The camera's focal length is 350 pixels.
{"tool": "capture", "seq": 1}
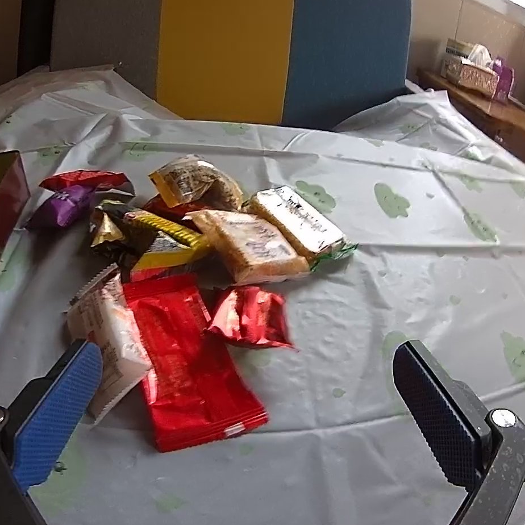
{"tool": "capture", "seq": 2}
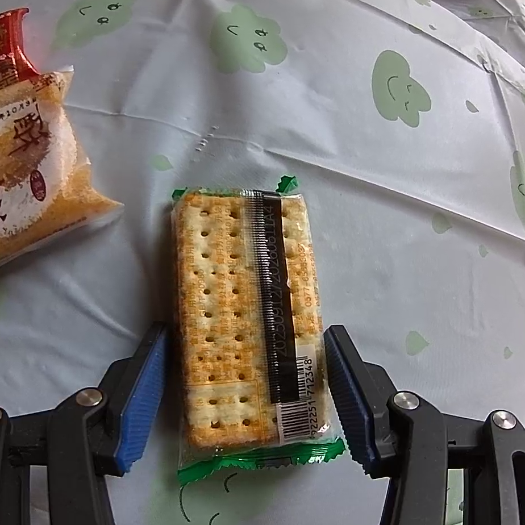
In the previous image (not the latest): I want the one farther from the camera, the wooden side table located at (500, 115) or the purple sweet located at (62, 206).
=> The wooden side table
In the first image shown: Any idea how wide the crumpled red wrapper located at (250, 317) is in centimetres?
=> Around 4.3 cm
